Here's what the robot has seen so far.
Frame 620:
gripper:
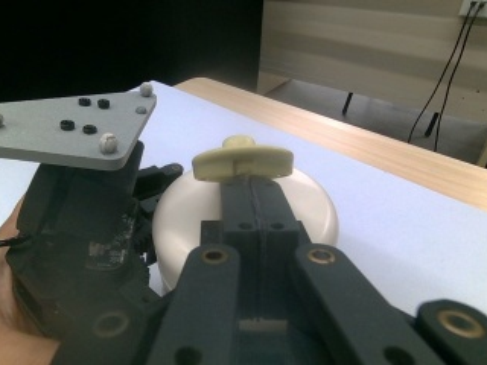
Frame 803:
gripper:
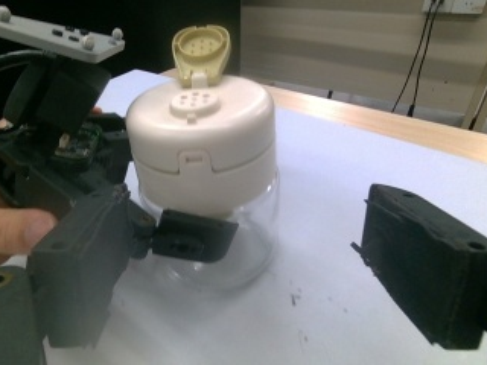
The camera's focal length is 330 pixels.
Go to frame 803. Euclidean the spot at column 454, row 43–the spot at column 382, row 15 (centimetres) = 26.2
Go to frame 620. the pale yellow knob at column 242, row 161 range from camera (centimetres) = 10.7
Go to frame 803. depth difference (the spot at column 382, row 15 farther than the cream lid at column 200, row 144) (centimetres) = 112.0
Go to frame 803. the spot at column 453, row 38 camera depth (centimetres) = 120.0
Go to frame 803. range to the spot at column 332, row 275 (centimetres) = 21.9
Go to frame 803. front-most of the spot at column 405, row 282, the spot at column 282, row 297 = spot at column 405, row 282
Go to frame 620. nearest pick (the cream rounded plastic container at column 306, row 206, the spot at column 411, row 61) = cream rounded plastic container at column 306, row 206
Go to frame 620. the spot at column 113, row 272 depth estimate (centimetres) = 12.3
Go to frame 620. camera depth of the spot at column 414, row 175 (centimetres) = 37.4
